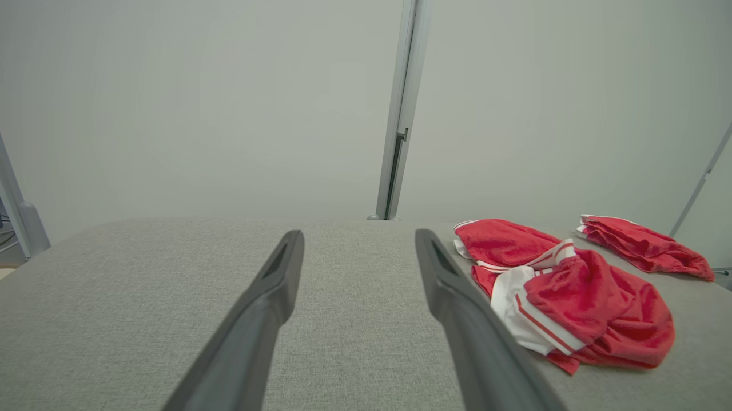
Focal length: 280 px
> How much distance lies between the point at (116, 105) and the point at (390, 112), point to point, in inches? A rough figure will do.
26 inches.
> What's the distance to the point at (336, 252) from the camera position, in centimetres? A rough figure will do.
39 centimetres.
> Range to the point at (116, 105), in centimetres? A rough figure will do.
62 centimetres.
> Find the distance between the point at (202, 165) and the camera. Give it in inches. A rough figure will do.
28 inches.
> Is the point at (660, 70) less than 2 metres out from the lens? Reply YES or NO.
YES.
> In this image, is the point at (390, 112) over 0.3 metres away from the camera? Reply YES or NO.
YES.
